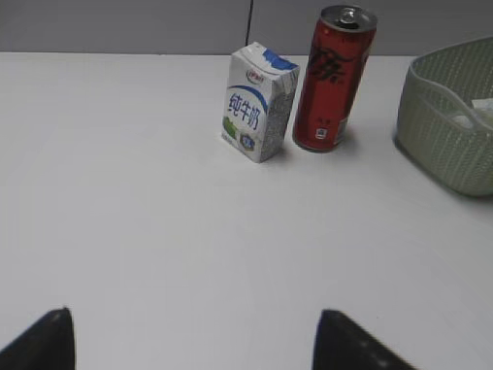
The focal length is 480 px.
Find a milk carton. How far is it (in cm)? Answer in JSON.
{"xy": [263, 78], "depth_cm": 44.2}
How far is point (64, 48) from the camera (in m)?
0.67
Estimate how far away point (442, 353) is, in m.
0.36
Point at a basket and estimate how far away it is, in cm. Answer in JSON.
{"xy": [442, 131], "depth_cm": 45.9}
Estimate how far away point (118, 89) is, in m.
0.61
